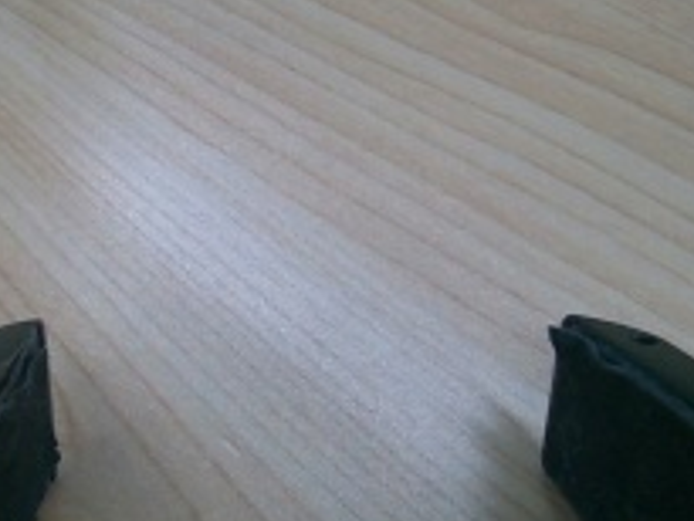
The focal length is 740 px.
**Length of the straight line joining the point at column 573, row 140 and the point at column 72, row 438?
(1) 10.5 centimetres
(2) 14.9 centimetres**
(1) 10.5 centimetres

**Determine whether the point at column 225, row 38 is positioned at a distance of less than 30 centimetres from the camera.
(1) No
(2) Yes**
(2) Yes

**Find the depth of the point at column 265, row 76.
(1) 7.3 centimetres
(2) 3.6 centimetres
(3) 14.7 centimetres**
(3) 14.7 centimetres

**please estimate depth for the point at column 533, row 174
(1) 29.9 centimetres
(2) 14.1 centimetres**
(2) 14.1 centimetres

